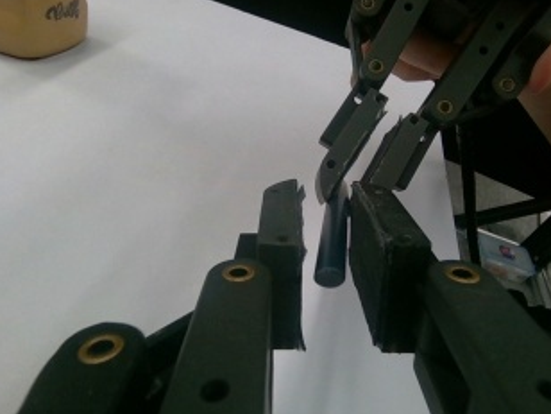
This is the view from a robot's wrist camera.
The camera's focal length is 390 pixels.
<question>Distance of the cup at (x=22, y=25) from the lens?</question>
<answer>26.7 cm.</answer>
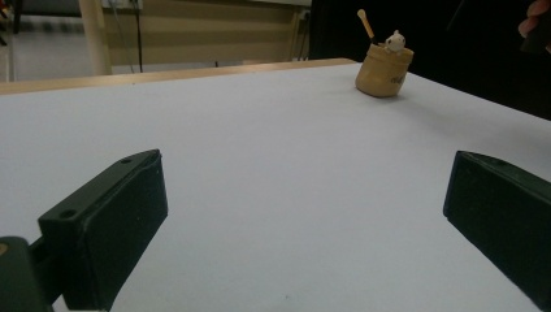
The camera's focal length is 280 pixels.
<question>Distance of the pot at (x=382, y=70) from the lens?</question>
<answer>45.9 cm.</answer>
